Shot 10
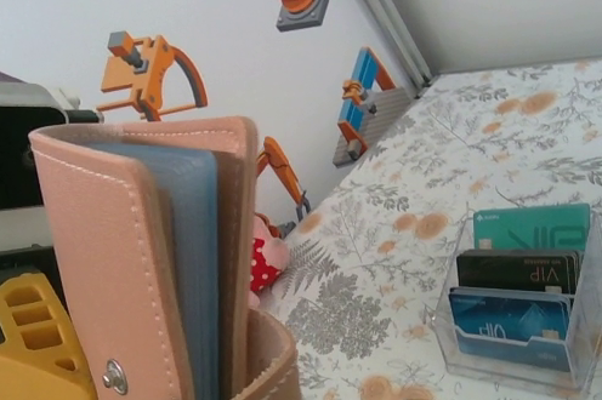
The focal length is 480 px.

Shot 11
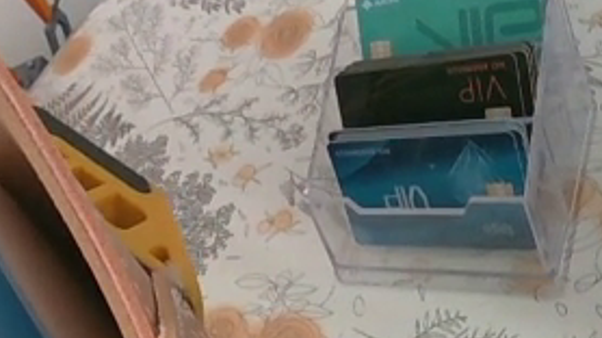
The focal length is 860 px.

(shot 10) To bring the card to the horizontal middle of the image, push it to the left.
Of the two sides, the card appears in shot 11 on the right.
